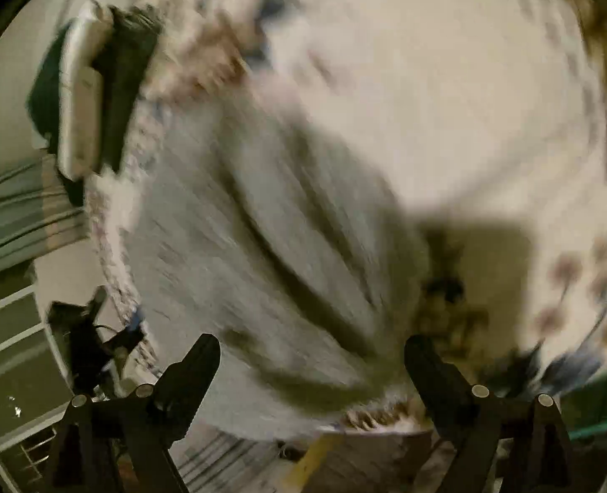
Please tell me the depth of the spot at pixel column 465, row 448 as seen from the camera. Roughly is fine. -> 4 cm
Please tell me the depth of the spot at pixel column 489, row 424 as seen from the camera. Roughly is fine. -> 4 cm
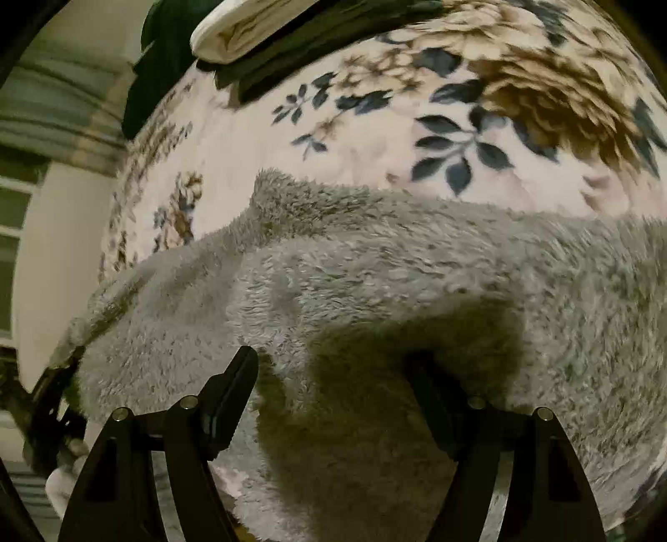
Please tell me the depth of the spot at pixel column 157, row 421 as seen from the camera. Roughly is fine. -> 6 cm
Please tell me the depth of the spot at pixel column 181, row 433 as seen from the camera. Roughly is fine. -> 6 cm
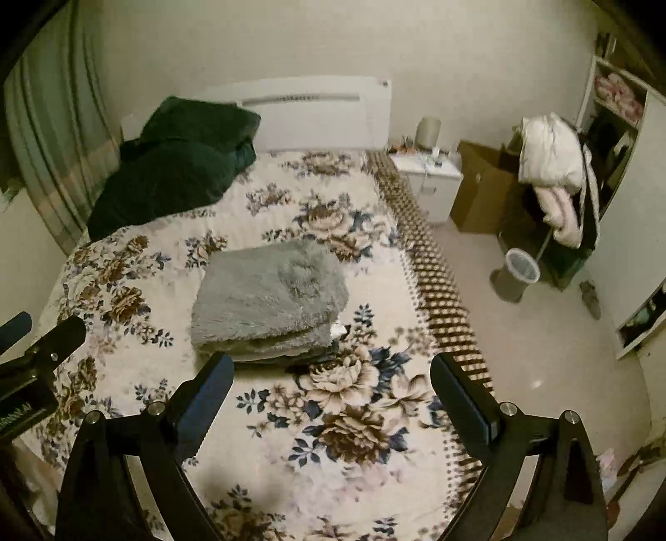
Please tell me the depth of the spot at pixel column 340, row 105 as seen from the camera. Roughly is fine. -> 119 cm
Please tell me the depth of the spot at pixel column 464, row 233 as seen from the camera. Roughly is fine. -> 163 cm
